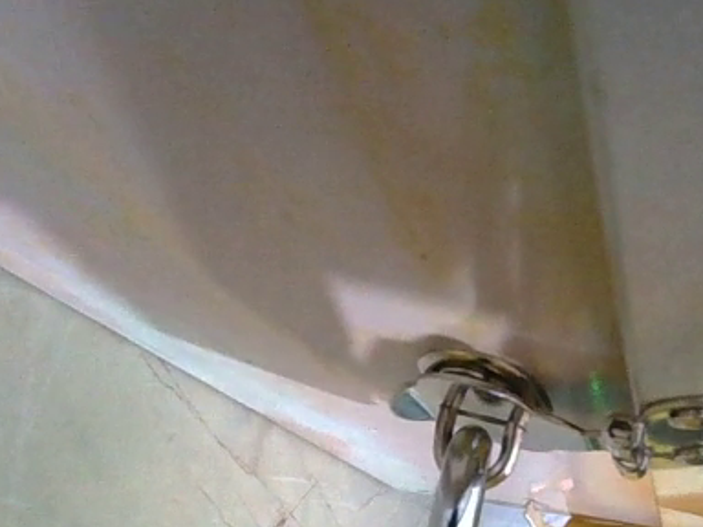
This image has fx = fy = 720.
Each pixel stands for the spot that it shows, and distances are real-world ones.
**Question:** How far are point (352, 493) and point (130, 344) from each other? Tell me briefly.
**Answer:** Looks like 8.3 cm.

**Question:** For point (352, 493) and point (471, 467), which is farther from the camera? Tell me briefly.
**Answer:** Point (352, 493) is further.

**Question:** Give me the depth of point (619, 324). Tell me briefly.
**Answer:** It's about 6.2 cm away.

